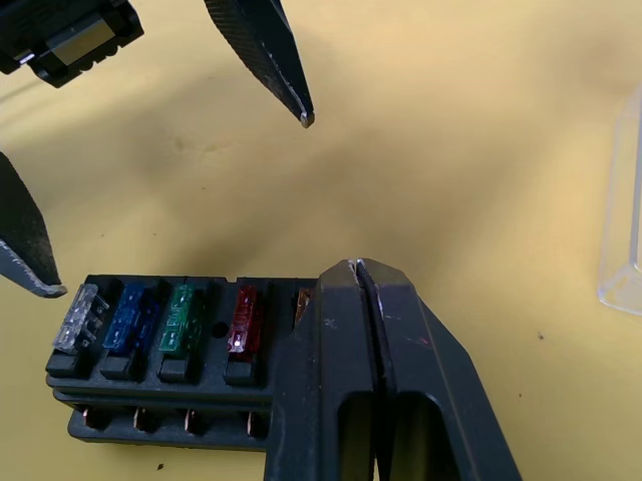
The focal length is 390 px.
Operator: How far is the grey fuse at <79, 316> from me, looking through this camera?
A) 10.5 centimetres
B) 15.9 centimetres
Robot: A
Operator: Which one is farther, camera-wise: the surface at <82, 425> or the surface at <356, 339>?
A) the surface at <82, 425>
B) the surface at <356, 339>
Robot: A
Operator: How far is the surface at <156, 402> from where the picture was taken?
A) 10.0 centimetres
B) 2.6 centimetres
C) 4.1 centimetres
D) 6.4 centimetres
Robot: A
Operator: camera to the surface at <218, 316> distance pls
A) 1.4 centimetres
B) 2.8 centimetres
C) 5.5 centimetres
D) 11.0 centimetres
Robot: D
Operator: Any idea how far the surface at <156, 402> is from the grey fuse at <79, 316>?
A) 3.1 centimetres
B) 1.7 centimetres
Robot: A
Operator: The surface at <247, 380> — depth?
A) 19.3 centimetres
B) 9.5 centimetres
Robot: B
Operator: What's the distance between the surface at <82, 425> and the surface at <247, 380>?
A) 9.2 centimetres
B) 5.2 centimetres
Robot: B
